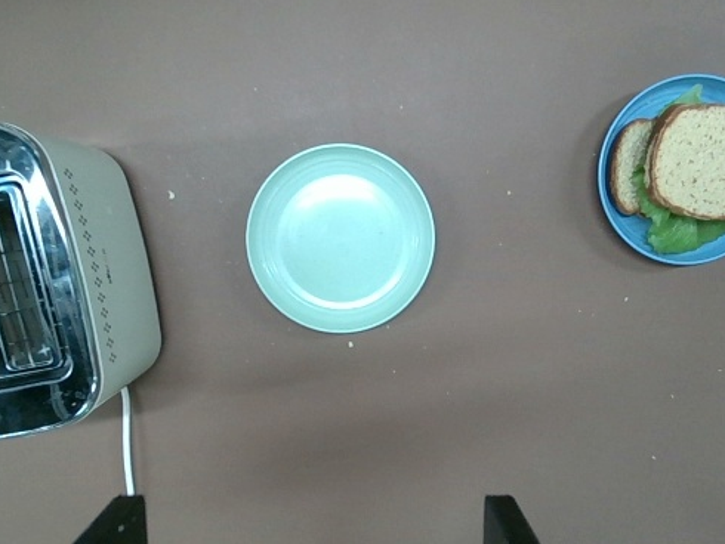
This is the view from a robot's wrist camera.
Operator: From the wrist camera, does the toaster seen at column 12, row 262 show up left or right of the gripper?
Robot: left
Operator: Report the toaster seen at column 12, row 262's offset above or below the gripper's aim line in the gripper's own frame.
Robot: up: 59mm
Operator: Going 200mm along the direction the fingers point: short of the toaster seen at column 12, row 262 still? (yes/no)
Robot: yes
